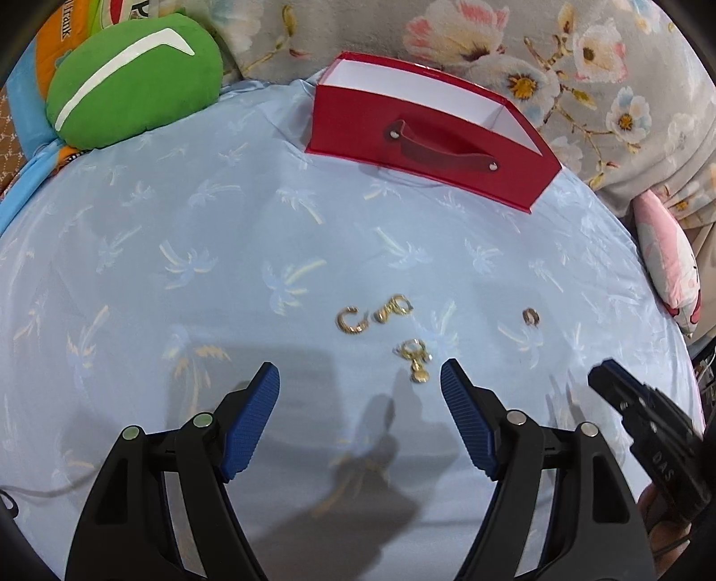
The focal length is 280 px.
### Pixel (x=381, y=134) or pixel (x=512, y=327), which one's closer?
Pixel (x=512, y=327).

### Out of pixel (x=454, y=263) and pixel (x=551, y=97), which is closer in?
Pixel (x=454, y=263).

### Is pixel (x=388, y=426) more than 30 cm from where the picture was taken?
No.

